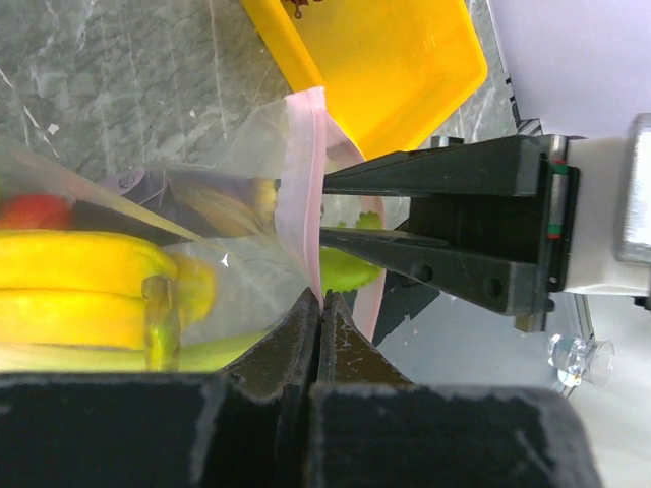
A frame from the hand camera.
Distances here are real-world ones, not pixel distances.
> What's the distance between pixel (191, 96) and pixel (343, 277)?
about 26.3 centimeters
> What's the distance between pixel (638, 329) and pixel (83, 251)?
about 118.2 centimeters
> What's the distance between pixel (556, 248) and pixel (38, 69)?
about 37.7 centimeters
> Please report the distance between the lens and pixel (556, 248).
about 16.8 centimeters
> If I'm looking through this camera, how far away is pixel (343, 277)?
about 23.7 centimeters
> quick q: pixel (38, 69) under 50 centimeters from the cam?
yes
